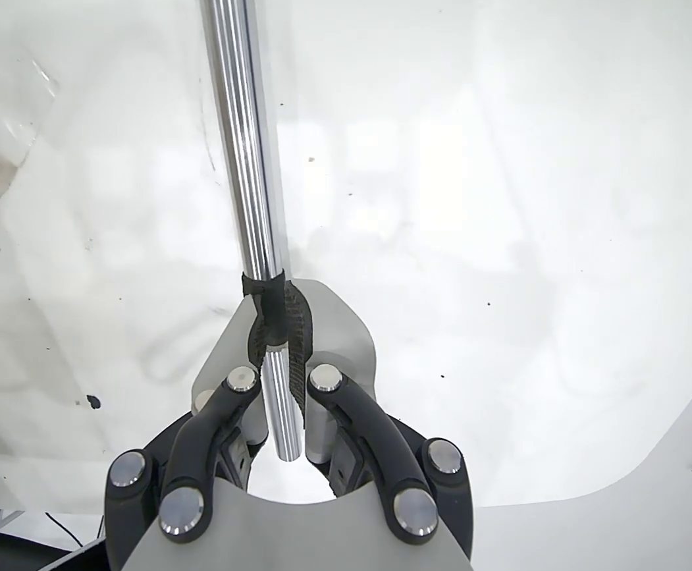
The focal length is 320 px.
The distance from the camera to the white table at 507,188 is 0.130 metres.
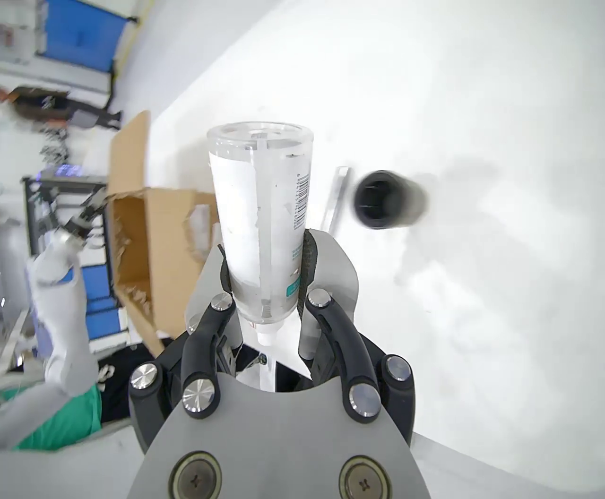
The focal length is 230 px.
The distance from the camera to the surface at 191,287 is 0.310 metres.
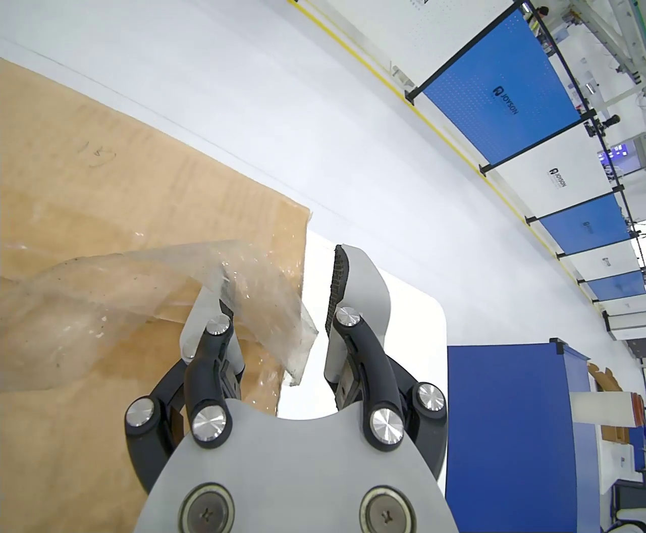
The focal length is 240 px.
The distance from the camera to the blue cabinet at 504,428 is 0.610 metres.
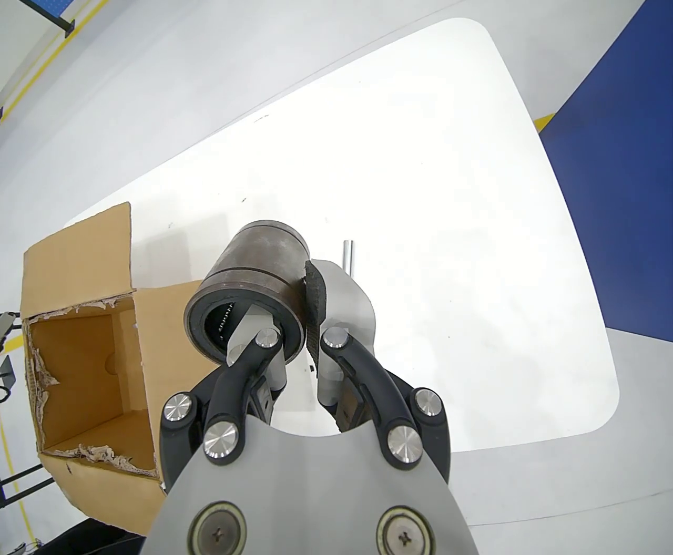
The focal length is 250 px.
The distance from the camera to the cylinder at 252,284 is 0.105 metres.
